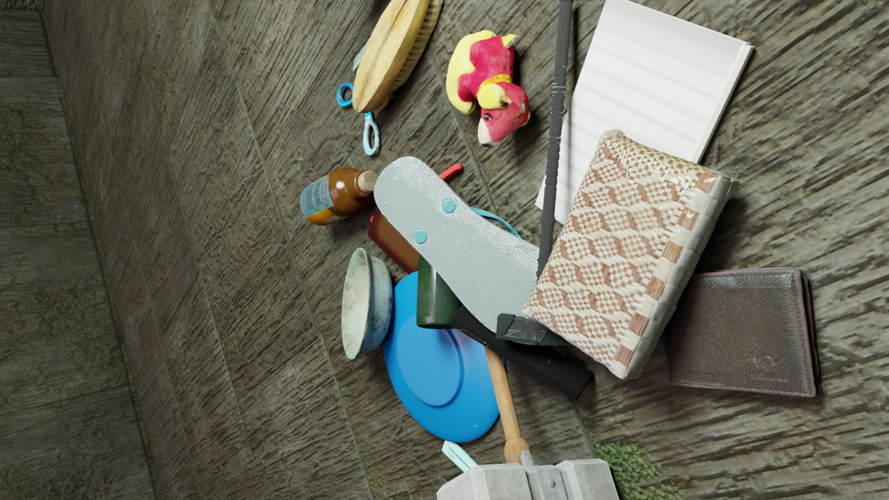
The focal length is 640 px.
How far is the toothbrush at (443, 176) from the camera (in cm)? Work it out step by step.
Opposite edges: (369, 218), (462, 165)
Real size across the line of sight ≈ 13.9 cm
Apparent size = √((462 − 369)² + (218 − 165)²) = 107 px
Distance from the camera = focal length × real size ÷ apparent size = 640 × 13.9 ÷ 107 = 83.1 cm
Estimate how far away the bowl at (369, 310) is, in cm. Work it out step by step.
Opposite edges: (359, 247), (354, 359)
Real size across the line of sight ≈ 15.7 cm
Apparent size = √((359 − 354)² + (359 − 247)²) = 112 px
Distance from the camera = focal length × real size ÷ apparent size = 640 × 15.7 ÷ 112 = 89.7 cm
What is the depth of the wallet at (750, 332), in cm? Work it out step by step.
Opposite edges: (664, 333), (814, 332)
Real size across the line of sight ≈ 11.9 cm
Apparent size = √((814 − 664)² + (333 − 332)²) = 150 px
Distance from the camera = focal length × real size ÷ apparent size = 640 × 11.9 ÷ 150 = 50.8 cm
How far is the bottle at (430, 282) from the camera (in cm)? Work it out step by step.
Opposite edges: (444, 199), (446, 328)
Real size across the line of sight ≈ 15.3 cm
Apparent size = √((446 − 444)² + (328 − 199)²) = 129 px
Distance from the camera = focal length × real size ÷ apparent size = 640 × 15.3 ÷ 129 = 75.9 cm
